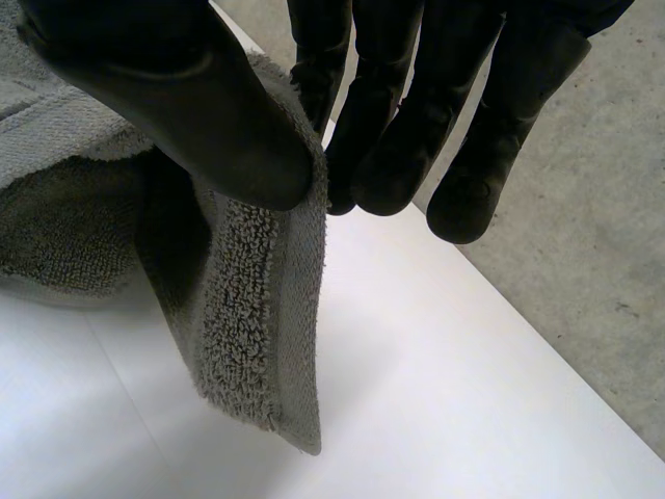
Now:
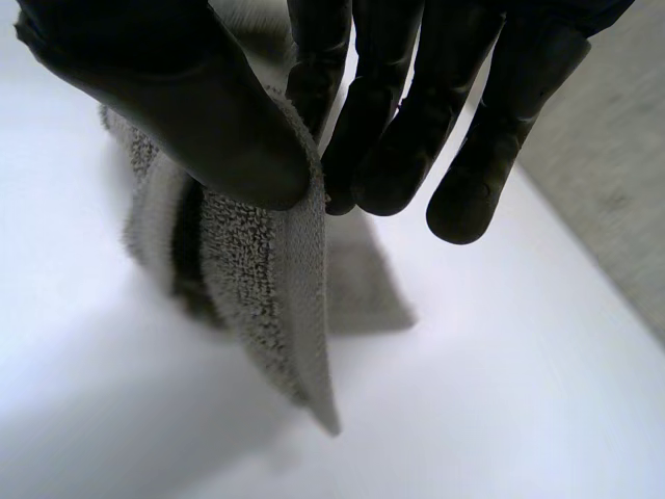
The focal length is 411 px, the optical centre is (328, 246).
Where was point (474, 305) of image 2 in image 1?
[374, 334]
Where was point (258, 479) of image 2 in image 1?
out of view
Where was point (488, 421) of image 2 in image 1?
[397, 452]
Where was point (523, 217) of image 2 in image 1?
[414, 242]
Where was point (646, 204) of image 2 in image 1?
[516, 218]
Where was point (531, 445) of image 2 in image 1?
[442, 467]
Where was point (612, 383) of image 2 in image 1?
[511, 388]
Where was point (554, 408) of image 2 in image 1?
[460, 424]
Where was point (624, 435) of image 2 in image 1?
[527, 436]
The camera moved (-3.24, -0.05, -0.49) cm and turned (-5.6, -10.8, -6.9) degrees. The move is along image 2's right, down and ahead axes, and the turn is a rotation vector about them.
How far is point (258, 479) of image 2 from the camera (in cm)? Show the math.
Match in image 1: out of view, so can't triangulate
Depth by eye ~ 23.5 cm
